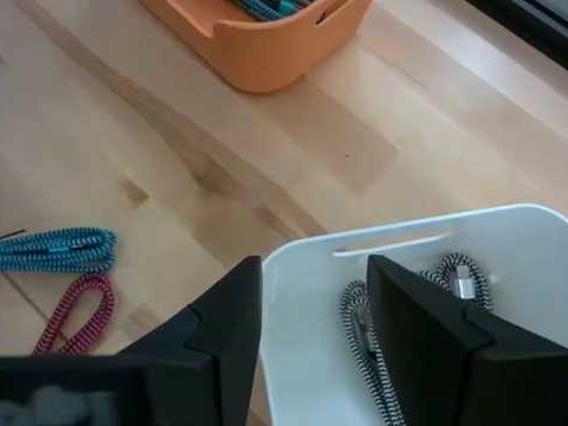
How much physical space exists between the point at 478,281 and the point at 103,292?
204 mm

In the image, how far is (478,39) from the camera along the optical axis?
0.929ft

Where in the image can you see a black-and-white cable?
[483,285]

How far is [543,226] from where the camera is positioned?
160mm

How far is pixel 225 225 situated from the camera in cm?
23.0

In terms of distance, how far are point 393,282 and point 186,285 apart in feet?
0.50

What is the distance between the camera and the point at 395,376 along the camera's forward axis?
9.4cm

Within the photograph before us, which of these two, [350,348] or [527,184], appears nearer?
[350,348]

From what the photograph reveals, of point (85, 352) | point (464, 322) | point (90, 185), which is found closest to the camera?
point (464, 322)

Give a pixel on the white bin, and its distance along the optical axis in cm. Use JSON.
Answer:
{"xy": [525, 272], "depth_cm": 18.1}

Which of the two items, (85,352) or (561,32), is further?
(561,32)

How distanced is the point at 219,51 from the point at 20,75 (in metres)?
0.14

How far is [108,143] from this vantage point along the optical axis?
24.3 cm

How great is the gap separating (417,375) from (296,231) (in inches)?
6.07

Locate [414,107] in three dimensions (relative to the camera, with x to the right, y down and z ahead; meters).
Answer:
(0.089, -0.072, 0.262)

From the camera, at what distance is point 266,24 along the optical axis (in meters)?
0.18

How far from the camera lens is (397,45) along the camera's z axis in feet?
0.91

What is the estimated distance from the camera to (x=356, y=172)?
24.5cm

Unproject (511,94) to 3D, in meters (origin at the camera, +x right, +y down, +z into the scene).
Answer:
(0.161, -0.084, 0.269)
